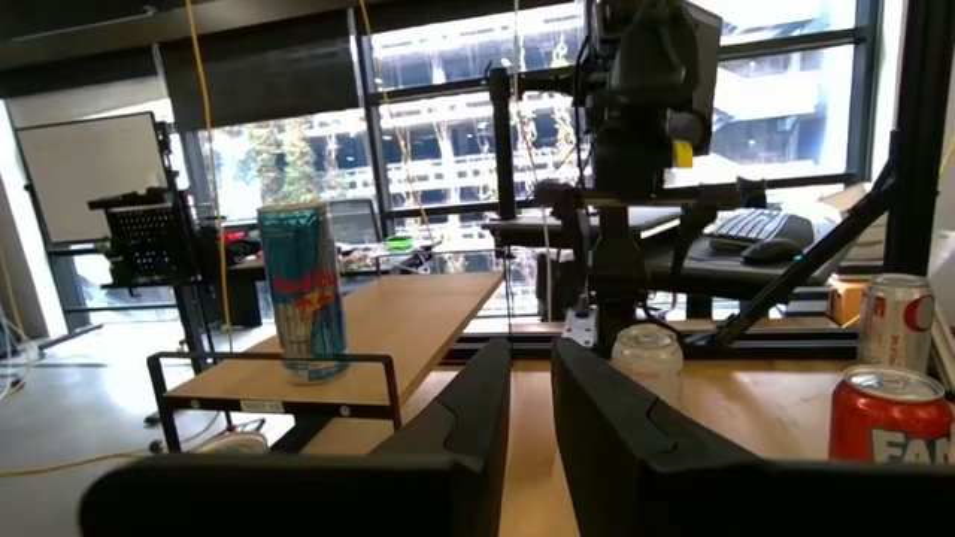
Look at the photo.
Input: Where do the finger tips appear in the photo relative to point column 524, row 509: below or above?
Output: above
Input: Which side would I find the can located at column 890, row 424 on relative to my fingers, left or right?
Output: right
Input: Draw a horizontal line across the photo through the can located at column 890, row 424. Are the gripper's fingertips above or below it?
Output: above
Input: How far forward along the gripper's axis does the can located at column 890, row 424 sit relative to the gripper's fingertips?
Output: ~6.6 in
